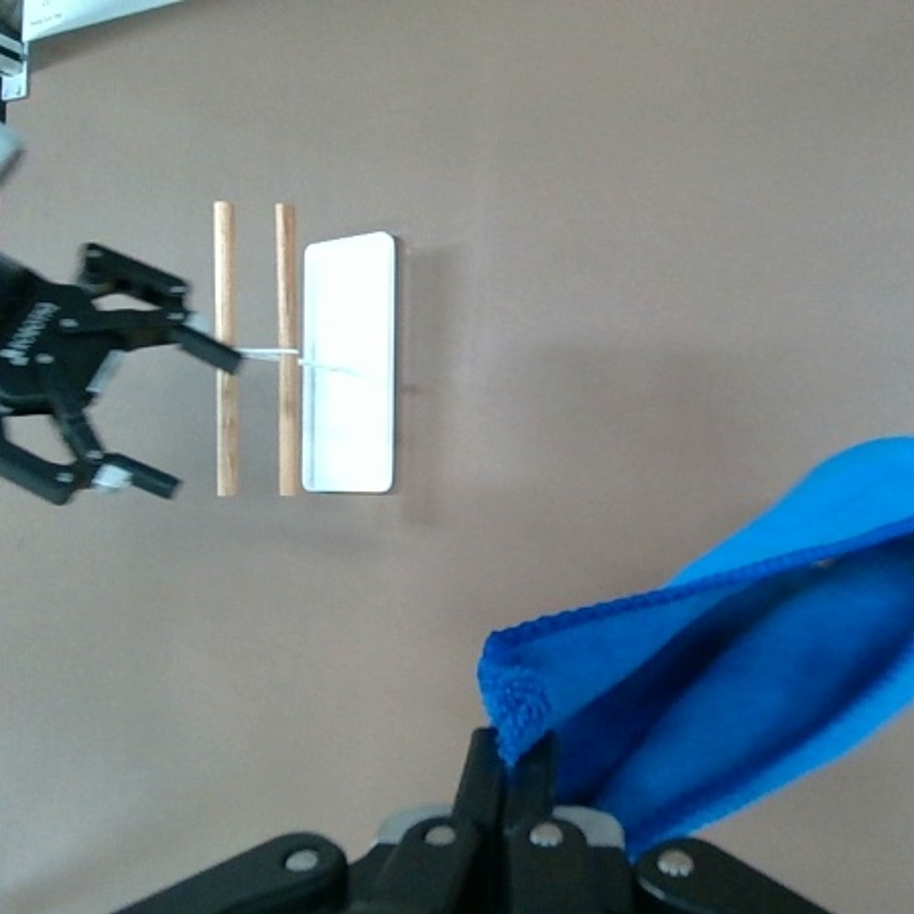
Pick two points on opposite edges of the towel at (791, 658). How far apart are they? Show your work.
Actual size ≈ 5.7 cm
Edges: (729, 538), (841, 754)
Apparent size = √((841 − 729)² + (754 − 538)²) = 243 px
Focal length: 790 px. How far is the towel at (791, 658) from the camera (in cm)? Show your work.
Depth = focal length × actual size ÷ apparent size = 790 × 5.7 ÷ 243 = 18.5 cm
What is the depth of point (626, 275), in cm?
62.6
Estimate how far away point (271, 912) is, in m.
0.100
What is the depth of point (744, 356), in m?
0.583
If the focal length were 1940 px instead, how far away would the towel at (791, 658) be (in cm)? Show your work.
Depth = focal length × actual size ÷ apparent size = 1940 × 5.7 ÷ 243 = 45.5 cm
